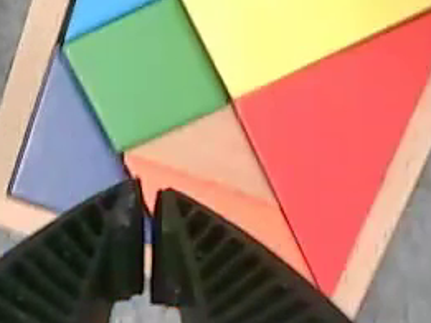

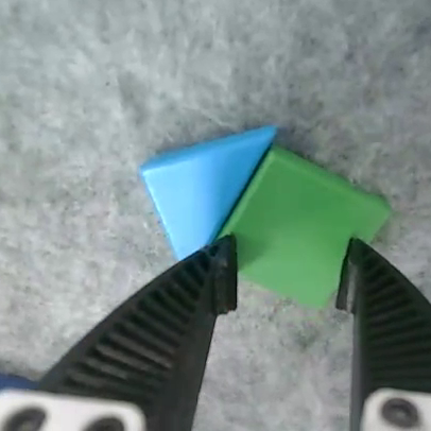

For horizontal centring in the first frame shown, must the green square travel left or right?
Right.
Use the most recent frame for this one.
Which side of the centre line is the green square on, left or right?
Right.
